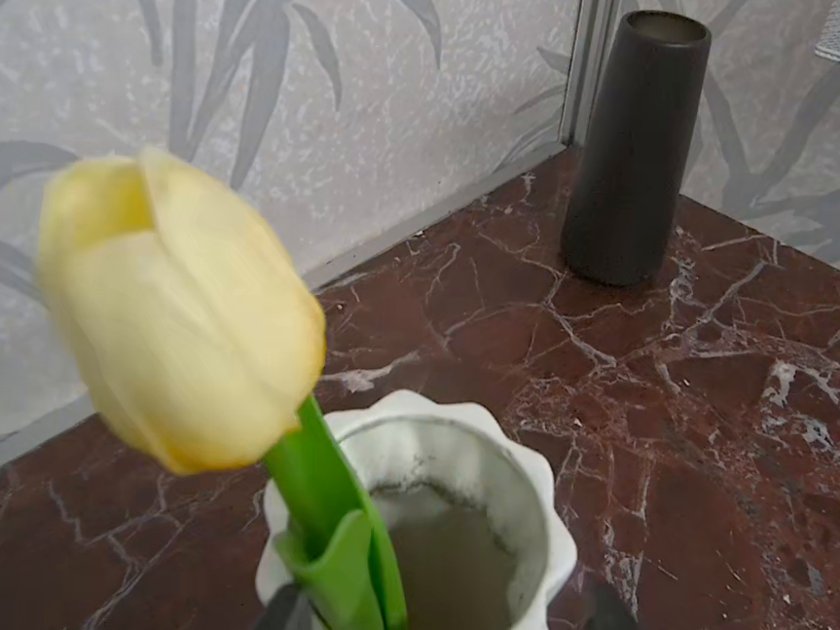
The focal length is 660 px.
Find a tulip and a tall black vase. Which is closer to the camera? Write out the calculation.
Tulip: at (186, 311), depth ≈ 8.1 cm
Tall black vase: at (620, 209), depth ≈ 55.8 cm
Comparison: 8.1 < 55.8
Closer: tulip
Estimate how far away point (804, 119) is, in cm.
67.7
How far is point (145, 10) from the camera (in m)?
0.419
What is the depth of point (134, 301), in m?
0.080
